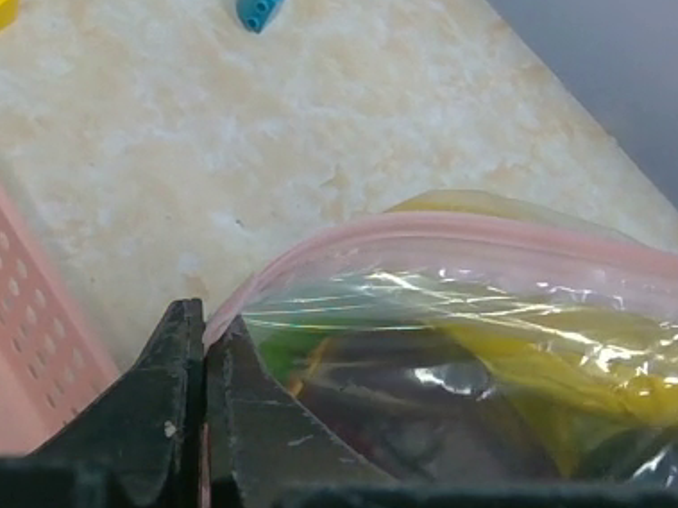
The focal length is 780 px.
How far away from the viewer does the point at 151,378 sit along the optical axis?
0.333 ft

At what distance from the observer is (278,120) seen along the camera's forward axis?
20.35 inches

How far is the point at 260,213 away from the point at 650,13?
0.432 meters

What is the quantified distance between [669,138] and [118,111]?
0.508 meters

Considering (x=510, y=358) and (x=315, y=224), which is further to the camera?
(x=315, y=224)

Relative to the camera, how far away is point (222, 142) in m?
0.483

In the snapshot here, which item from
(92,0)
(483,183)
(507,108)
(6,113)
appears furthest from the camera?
(507,108)

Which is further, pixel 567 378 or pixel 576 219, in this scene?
pixel 576 219

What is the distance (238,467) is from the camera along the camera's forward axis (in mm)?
74

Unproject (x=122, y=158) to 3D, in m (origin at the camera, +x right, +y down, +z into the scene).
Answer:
(-0.127, -0.056, 0.438)

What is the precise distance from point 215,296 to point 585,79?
0.487 metres

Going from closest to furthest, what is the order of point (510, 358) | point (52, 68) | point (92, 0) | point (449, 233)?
1. point (449, 233)
2. point (510, 358)
3. point (52, 68)
4. point (92, 0)

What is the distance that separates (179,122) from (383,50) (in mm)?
206

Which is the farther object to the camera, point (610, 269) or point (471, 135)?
point (471, 135)

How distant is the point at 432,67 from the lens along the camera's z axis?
629mm

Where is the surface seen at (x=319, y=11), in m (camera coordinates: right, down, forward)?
(-0.017, -0.188, 0.599)

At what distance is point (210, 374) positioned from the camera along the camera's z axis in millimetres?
108

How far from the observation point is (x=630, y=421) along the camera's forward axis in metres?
0.199

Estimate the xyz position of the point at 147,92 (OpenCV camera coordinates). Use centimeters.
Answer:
(-12.1, -10.2, 47.3)

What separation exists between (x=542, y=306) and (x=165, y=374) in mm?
103

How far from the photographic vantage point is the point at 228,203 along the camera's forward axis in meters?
0.461

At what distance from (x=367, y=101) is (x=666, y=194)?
334 mm

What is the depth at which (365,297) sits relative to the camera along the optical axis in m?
0.166
